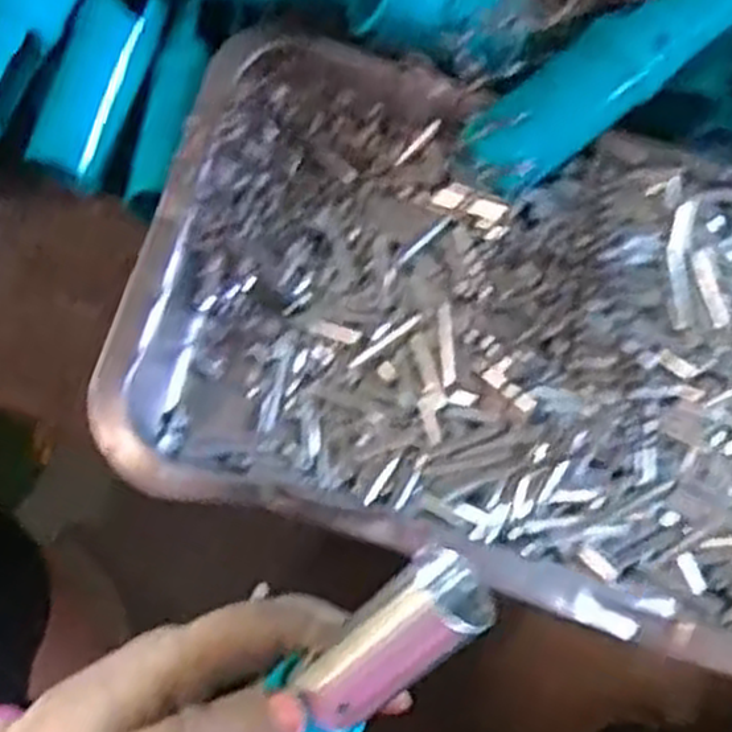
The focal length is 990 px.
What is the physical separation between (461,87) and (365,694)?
19.0cm

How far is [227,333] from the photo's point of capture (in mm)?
352

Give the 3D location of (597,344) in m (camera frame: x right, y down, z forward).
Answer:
(0.074, -0.005, 0.338)

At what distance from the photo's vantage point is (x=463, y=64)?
332mm

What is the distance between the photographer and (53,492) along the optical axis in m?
0.93

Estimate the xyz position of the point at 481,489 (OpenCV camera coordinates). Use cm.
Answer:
(3.8, 4.2, 33.5)

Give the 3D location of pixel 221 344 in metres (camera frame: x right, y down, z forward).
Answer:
(-0.052, -0.007, 0.351)

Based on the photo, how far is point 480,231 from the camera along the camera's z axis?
36.6 cm

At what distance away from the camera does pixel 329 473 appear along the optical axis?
0.34m

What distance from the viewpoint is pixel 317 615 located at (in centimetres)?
28.2

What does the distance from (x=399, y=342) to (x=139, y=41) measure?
0.14 metres

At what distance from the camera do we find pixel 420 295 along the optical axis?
0.36 meters

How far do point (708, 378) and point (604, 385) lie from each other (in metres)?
0.04

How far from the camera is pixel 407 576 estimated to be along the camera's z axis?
249 mm

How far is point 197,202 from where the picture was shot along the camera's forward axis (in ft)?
1.11

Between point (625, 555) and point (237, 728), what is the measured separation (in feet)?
0.49
